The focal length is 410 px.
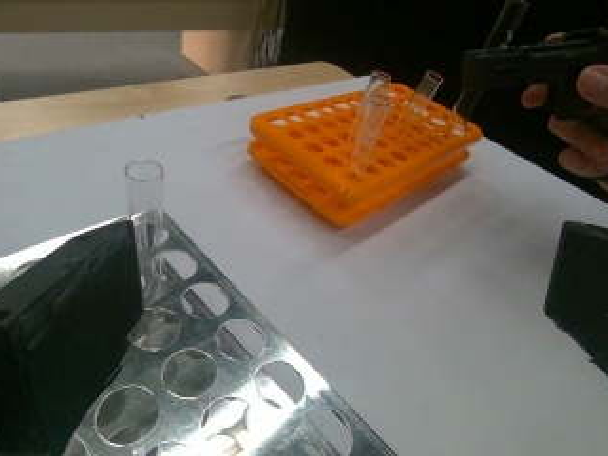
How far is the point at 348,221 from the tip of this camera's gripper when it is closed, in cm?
21.8

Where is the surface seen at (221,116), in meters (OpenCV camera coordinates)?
(-0.088, -0.119, 0.440)

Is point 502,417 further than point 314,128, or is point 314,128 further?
point 314,128

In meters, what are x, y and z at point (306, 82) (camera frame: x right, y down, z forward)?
(0.004, -0.217, 0.615)

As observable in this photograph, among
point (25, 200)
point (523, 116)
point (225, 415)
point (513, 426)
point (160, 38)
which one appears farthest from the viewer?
point (160, 38)

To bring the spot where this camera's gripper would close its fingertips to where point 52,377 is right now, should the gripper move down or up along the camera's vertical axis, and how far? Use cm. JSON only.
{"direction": "down", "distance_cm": 2.1}

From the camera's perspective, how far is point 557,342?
0.305 metres

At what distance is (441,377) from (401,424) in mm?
47

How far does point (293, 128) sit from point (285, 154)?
0.034 meters

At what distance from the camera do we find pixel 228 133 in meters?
0.417

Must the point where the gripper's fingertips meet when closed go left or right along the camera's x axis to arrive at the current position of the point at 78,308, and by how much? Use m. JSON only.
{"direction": "left", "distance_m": 0.046}

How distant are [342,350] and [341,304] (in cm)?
3.6

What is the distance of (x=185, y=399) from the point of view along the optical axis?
0.138 metres

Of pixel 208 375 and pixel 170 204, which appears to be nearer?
pixel 208 375

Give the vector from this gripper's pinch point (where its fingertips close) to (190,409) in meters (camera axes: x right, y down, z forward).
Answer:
(-0.046, 0.058, 0.025)

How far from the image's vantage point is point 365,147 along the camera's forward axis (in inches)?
11.49

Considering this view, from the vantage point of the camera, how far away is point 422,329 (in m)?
0.284

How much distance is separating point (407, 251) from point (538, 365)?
123 mm

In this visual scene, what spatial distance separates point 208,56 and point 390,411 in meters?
2.107

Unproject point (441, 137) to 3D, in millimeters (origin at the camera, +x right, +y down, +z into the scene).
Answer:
(139, -91, 416)

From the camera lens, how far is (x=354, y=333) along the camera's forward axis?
0.268m

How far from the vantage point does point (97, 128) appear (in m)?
0.371

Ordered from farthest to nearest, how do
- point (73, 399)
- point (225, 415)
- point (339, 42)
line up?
point (339, 42), point (225, 415), point (73, 399)

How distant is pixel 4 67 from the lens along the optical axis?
1687 millimetres

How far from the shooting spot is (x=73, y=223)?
281mm

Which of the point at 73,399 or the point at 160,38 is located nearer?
the point at 73,399

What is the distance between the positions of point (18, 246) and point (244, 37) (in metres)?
1.744
